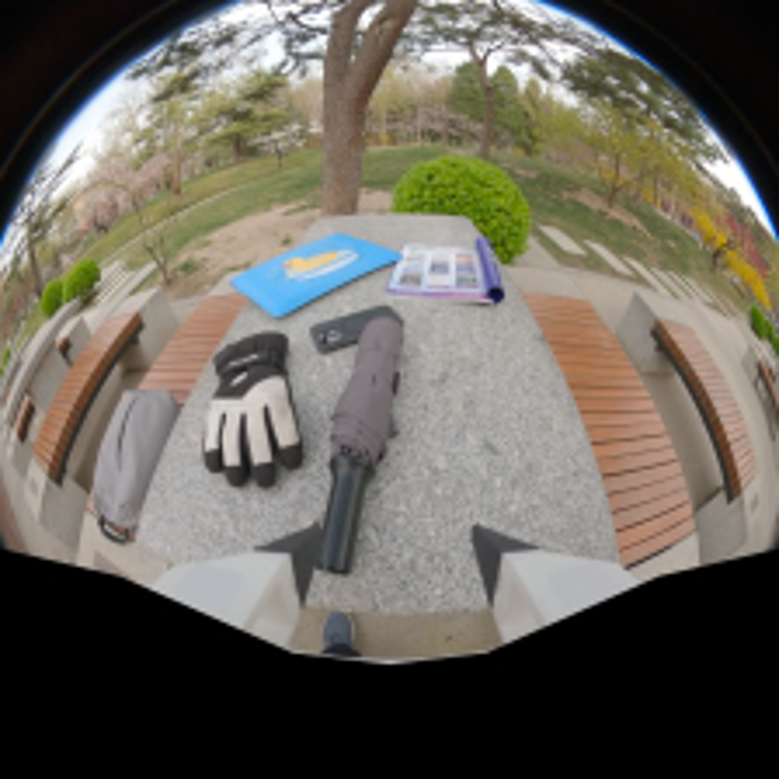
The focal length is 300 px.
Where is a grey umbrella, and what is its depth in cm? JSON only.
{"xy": [363, 422], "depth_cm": 30.6}
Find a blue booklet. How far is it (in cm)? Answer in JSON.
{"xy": [279, 286], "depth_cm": 57.0}
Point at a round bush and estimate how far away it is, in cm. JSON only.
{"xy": [471, 189], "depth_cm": 154.9}
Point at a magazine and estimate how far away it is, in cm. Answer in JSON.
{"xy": [422, 269], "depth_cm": 63.4}
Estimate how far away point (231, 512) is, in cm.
28.4
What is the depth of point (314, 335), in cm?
47.1
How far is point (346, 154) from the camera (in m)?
2.12
